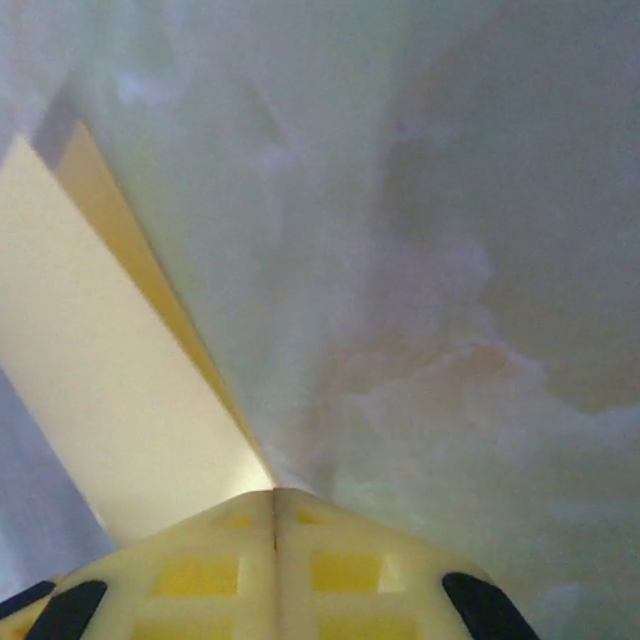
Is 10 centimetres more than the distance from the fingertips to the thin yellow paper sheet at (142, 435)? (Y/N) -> Y.
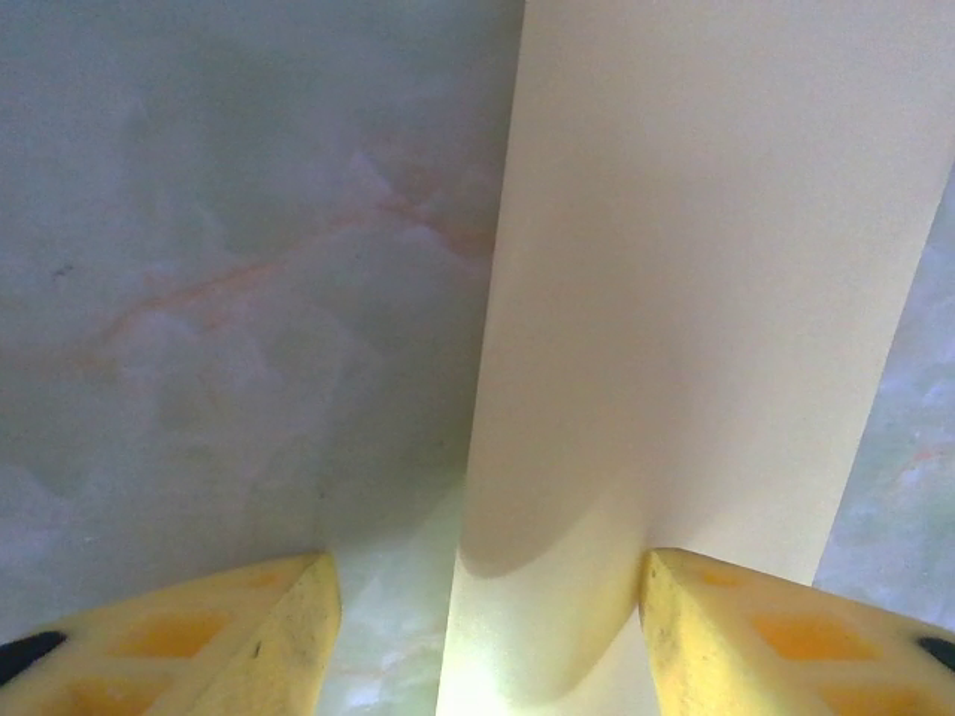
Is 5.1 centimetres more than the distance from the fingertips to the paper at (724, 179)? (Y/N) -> N.
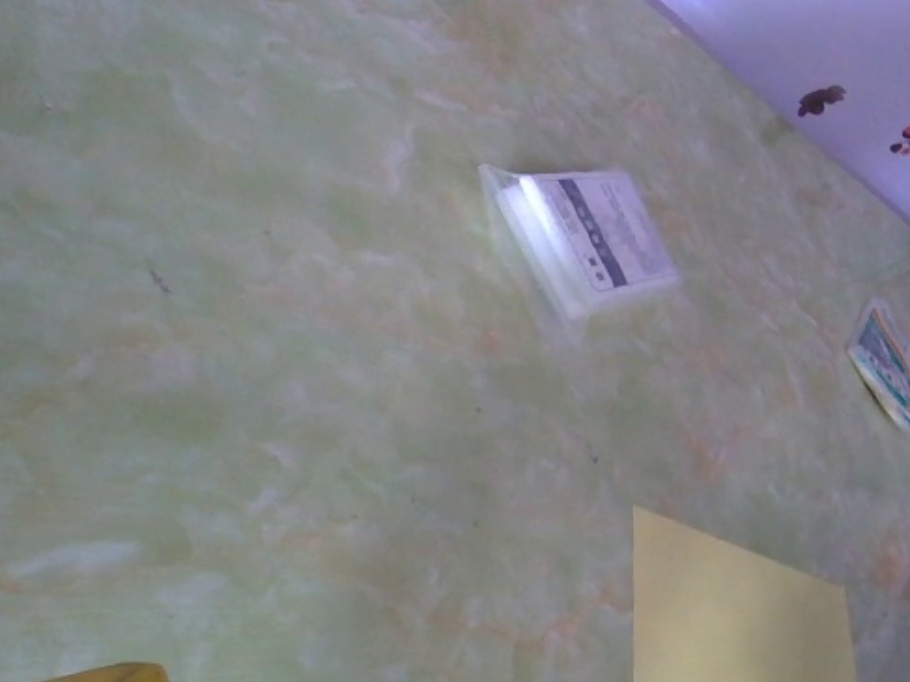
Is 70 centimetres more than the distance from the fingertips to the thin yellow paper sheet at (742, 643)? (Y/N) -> Y.
